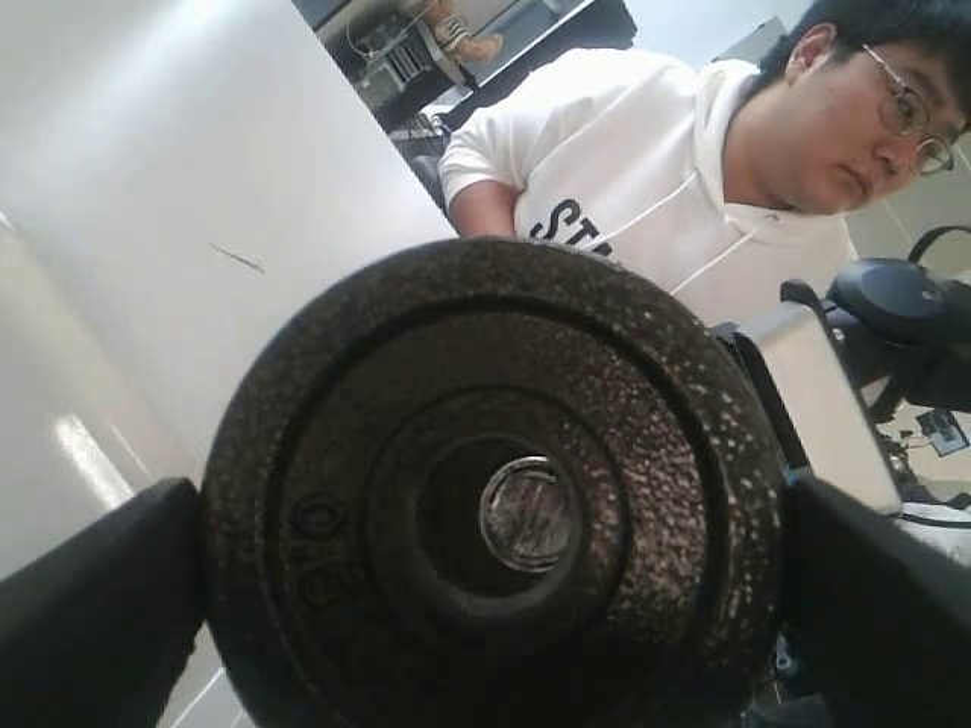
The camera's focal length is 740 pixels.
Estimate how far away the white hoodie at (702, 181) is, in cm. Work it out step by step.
True size ≈ 45.2 cm
Endpoints: (514, 93), (853, 252)
Size in the image = sqrt((853 - 514)^2 + (252 - 93)^2) = 374 px
Distance = focal length * true size / size in the image = 740 * 45.2 / 374 = 89.4 cm
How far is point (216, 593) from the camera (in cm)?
10.8
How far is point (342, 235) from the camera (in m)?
0.479
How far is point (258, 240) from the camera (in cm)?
39.7
